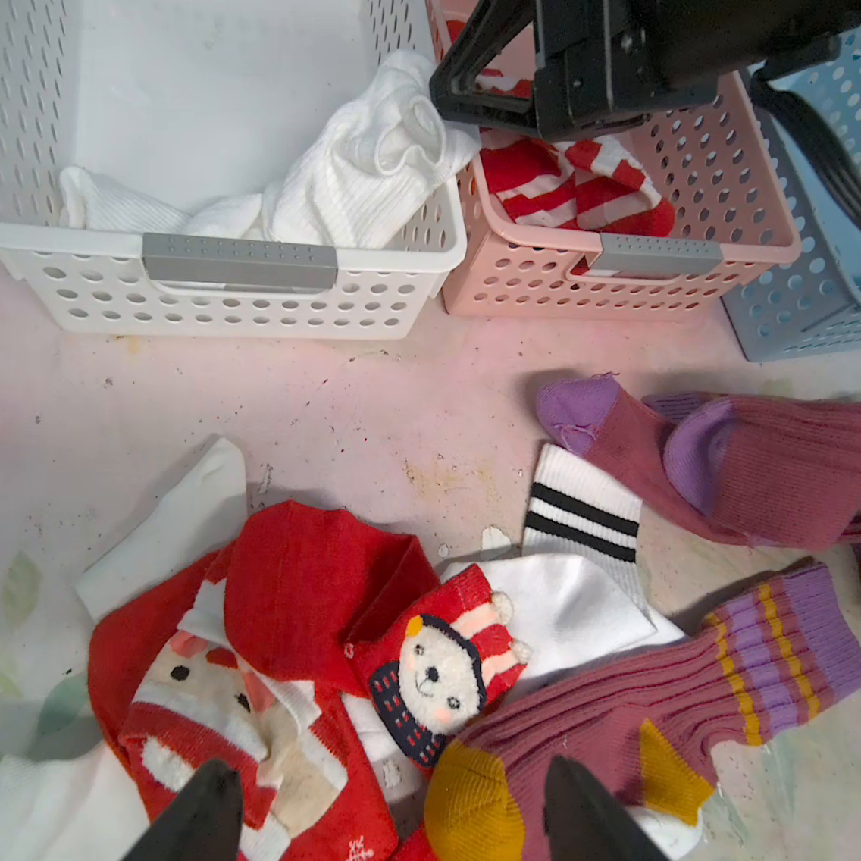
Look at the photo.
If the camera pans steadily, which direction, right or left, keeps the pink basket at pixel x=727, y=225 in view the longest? Right.
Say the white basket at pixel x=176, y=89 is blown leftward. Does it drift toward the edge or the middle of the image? The edge.
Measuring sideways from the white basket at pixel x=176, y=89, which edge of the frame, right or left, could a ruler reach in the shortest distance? Left.
